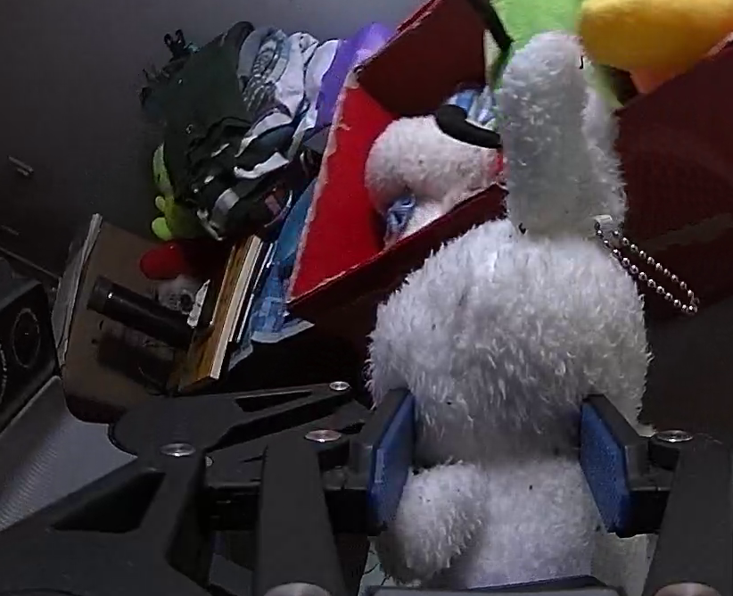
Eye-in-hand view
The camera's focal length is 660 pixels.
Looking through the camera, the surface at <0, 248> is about 239 centimetres away.
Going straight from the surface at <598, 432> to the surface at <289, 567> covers 6 centimetres.
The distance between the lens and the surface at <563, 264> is 12 centimetres.
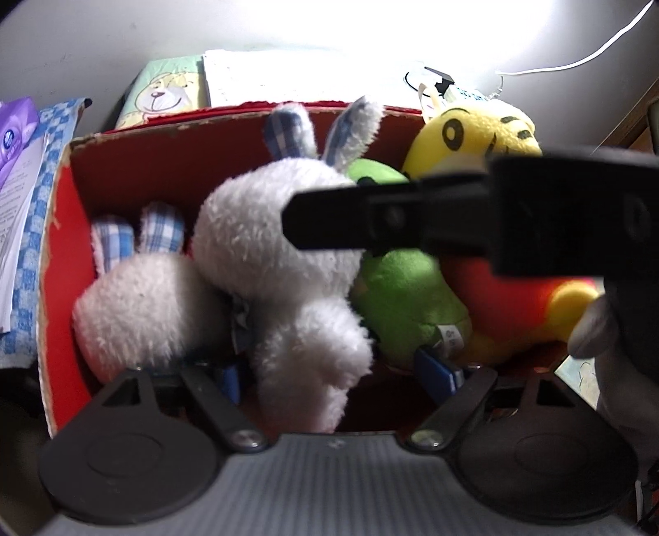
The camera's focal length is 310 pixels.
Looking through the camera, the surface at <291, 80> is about 38 centimetres away.
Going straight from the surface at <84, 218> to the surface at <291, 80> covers 36 centimetres.
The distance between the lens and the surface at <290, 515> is 4 centimetres.
